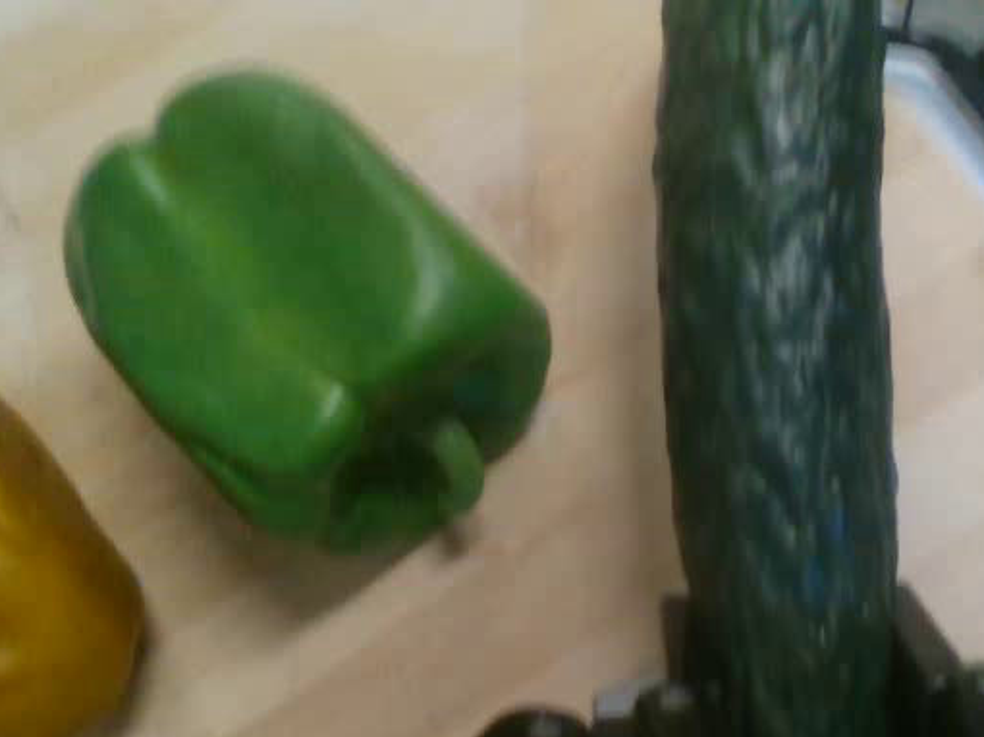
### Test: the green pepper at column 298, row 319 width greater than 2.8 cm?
Yes

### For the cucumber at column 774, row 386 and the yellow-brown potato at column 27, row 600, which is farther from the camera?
It would be the yellow-brown potato.

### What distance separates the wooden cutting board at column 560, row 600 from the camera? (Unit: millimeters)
I'd estimate 241 mm.

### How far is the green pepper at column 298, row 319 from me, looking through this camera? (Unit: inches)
It's roughly 7.4 in from the lens.

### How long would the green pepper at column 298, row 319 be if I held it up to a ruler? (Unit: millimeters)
Probably 89 mm.

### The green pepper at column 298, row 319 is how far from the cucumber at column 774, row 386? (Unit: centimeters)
7.9 cm or so.

